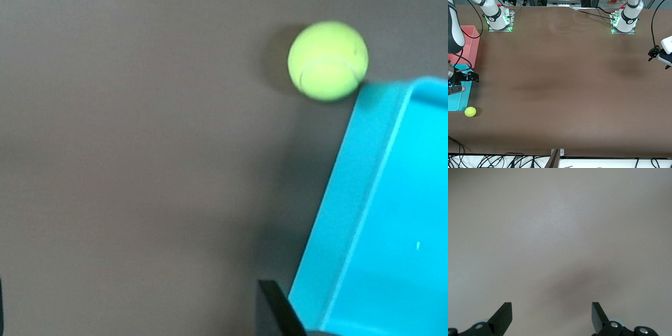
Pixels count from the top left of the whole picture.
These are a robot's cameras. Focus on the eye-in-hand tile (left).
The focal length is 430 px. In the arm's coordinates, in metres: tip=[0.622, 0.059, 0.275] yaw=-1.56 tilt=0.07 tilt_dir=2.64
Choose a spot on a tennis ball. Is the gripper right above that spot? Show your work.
Tennis ball: at (326, 60)
Going straight down, the gripper lands at: (156, 143)
Error right in the picture ~ 0.144 m
Error up in the picture ~ 0.082 m
Picture right, in the arm's axes = (cos(yaw), sin(yaw)) = (cos(-1.56), sin(-1.56)) = (0.011, -1.000)
Picture up, in the arm's axes = (-sin(yaw), cos(yaw)) = (1.000, 0.011)
Move = error right * picture right + error up * picture up = 0.144 * (0.011, -1.000) + 0.082 * (1.000, 0.011) = (0.084, -0.143) m
Goal = tip + move = (0.622, 0.059) + (0.084, -0.143) = (0.706, -0.084) m
Distance to move = sqrt(0.084**2 + (-0.143)**2) = 0.166 m
Lined up (within 0.02 m)? 0.166 >= 0.02, so no
